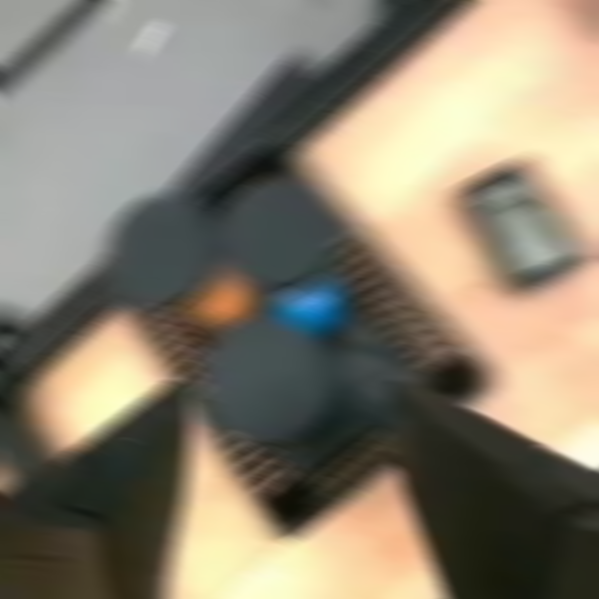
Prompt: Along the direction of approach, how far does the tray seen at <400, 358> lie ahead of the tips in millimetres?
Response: 112 mm forward.

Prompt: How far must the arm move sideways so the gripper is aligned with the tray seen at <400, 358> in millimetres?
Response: Roughly 59 mm to the right.

